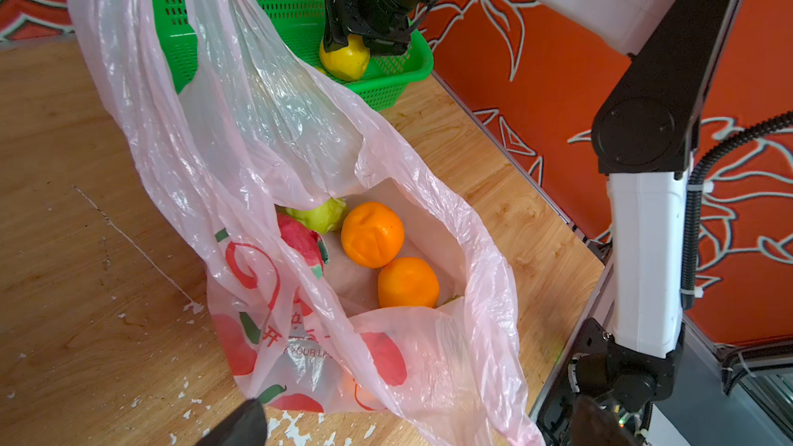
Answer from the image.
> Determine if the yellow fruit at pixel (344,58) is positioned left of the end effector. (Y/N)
Y.
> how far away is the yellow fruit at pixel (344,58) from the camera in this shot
Around 42.1cm.
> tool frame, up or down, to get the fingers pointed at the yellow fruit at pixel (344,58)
Up.
